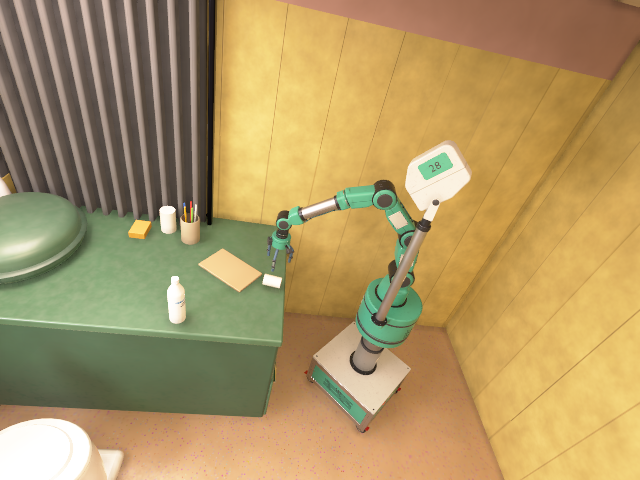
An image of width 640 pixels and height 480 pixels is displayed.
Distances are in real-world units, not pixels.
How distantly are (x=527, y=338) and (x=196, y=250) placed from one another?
2.220m

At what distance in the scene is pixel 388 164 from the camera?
224.8cm

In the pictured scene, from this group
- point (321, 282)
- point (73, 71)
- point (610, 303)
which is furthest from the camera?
point (321, 282)

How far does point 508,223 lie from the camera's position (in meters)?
2.592

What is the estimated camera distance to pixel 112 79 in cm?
179.7

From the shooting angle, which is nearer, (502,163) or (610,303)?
(610,303)

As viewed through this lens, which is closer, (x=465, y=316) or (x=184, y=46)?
(x=184, y=46)

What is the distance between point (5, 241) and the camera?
5.505 ft

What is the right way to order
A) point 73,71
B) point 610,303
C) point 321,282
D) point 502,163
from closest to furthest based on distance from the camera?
point 73,71
point 610,303
point 502,163
point 321,282

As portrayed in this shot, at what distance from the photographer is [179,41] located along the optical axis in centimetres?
169.4

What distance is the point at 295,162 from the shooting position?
7.256ft

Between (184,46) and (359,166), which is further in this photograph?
(359,166)

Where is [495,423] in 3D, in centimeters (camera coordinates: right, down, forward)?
(126.0, 131.7, 253.0)

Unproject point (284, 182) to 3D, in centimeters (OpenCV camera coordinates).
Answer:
(-23.1, -37.5, 229.7)

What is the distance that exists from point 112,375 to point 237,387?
676 mm

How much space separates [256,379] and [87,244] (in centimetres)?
123.3

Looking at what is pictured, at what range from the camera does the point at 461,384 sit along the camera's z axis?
2.894 meters

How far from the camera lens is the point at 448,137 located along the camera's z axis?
215.2cm

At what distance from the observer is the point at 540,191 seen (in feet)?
7.865

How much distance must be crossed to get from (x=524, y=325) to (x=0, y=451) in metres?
2.913

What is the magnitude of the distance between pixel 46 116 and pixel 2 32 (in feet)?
1.248

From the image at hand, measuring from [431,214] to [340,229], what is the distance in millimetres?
1161

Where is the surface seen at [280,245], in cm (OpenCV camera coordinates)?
(-20.6, 2.9, 183.4)
